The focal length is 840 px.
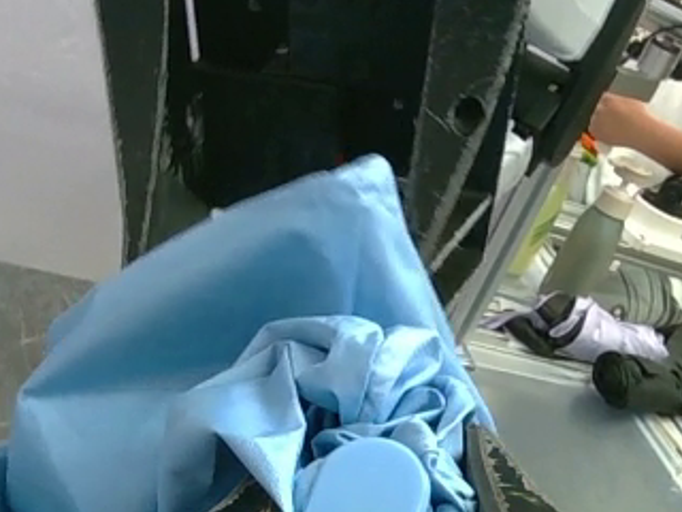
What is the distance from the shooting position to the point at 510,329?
39.05 inches

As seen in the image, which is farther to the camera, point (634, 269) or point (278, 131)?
point (634, 269)

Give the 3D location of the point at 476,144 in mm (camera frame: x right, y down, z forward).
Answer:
(33, -27, 203)

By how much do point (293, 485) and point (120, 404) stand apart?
0.05 metres

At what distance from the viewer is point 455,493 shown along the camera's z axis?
0.11 m

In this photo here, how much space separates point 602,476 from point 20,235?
0.59 meters

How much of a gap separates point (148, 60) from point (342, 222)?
10.3 cm

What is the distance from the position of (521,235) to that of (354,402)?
0.75 meters

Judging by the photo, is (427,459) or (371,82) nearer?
(427,459)

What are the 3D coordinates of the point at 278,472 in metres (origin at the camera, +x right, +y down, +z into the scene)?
(-0.008, 0.028, 0.106)

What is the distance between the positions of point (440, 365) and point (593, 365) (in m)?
0.92

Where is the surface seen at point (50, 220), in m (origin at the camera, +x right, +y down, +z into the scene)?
(-0.257, -0.029, 0.766)

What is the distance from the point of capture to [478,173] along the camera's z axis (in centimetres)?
21.1

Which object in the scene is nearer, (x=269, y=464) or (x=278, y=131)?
(x=269, y=464)

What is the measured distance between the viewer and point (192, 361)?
14.7cm

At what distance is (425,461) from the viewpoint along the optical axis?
0.11 metres

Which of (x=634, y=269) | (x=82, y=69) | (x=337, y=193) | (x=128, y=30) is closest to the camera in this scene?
(x=337, y=193)

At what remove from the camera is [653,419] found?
930mm

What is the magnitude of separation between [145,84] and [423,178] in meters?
0.08

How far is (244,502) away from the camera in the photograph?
0.348ft

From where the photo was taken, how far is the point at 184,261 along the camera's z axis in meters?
0.15

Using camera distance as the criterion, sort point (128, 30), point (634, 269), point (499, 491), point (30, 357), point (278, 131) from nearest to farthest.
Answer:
point (499, 491)
point (128, 30)
point (278, 131)
point (30, 357)
point (634, 269)

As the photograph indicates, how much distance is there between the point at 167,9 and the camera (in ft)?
0.71
